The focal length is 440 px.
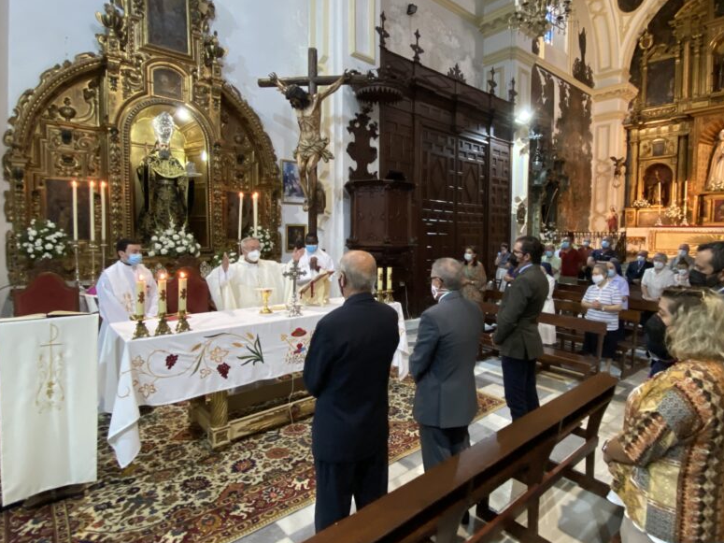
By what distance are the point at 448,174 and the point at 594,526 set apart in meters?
8.77

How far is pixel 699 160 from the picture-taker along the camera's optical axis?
16.1 metres

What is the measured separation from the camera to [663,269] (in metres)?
6.79

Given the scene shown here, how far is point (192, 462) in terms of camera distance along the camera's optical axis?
12.6 ft

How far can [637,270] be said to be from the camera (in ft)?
29.1

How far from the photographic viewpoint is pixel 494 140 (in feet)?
38.4

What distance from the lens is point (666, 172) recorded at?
17.1 meters

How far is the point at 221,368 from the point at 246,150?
16.5 feet

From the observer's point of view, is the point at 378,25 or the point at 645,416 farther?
the point at 378,25

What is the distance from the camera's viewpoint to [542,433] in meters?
2.33

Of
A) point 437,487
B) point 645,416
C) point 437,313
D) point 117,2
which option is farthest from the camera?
point 117,2

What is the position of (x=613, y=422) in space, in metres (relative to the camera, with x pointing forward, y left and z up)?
(4.31, -2.56, -1.53)

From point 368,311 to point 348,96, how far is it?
7.08 m

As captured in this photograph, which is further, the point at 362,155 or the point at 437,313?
the point at 362,155

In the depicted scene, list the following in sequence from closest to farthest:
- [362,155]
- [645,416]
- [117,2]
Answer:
1. [645,416]
2. [117,2]
3. [362,155]

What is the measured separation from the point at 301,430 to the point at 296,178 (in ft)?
16.8

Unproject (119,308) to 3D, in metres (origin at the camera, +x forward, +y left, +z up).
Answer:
(5.03, 2.61, -0.39)

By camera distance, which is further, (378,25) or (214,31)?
(378,25)

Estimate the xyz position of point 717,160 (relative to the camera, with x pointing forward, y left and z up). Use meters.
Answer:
(15.76, -13.94, 4.35)

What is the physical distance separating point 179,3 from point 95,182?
312cm

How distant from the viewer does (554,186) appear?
44.7ft

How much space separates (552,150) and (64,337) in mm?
14255

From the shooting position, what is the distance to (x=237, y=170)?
768 centimetres
